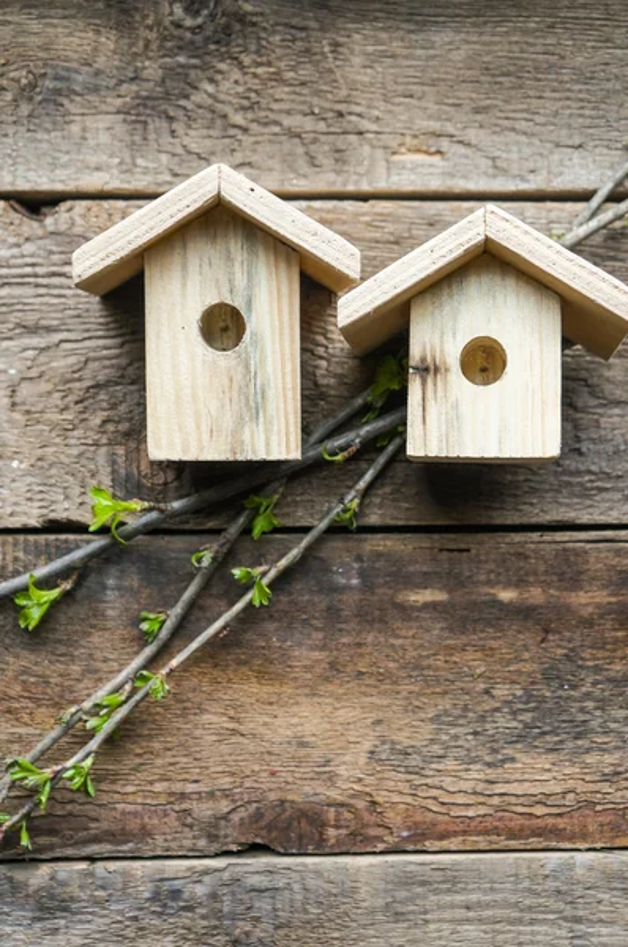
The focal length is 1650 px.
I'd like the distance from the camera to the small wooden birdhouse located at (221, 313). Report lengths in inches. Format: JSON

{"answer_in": 24.1}

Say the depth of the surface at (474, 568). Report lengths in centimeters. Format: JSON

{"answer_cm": 63.3}

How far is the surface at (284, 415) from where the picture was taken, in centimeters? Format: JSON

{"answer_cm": 58.4}

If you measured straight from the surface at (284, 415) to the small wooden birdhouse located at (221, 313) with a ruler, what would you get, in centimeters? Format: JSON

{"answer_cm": 5.3}

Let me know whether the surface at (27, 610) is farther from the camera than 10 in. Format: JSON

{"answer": true}

